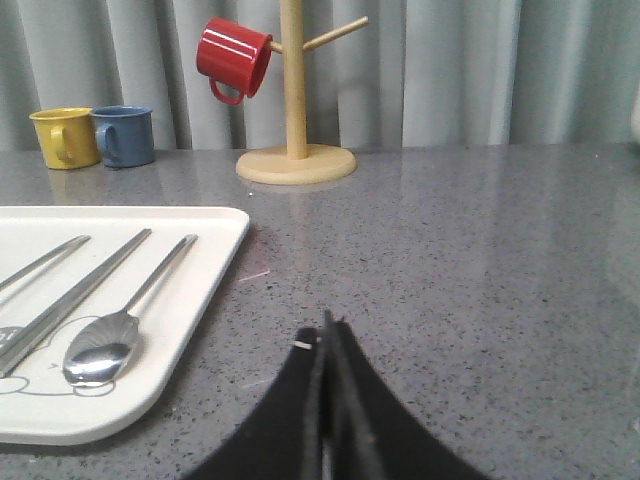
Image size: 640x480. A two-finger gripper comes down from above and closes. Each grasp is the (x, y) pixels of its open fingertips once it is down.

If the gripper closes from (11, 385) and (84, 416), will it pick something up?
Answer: No

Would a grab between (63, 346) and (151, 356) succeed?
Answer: Yes

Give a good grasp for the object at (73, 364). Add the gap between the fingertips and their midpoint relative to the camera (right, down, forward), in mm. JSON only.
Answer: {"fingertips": [[68, 340], [158, 353]], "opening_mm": 58, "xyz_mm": [-114, 66, 276]}

